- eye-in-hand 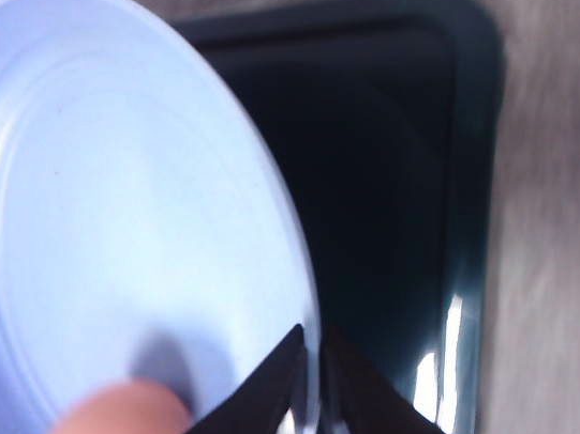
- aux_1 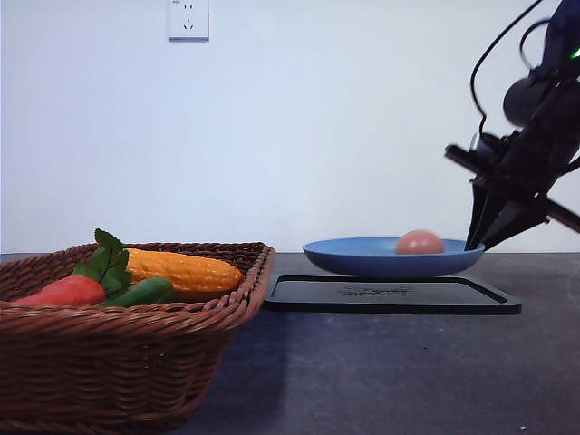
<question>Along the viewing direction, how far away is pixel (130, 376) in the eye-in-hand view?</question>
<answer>About 18.3 centimeters.</answer>
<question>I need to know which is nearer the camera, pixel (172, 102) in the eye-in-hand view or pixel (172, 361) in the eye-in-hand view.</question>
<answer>Pixel (172, 102) in the eye-in-hand view is nearer.</answer>
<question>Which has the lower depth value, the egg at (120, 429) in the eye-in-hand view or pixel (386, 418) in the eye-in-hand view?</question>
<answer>Closer: pixel (386, 418) in the eye-in-hand view</answer>
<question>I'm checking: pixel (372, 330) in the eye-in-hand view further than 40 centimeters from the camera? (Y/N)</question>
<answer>N.</answer>
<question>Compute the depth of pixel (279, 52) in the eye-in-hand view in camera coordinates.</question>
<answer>17.0 centimeters.</answer>
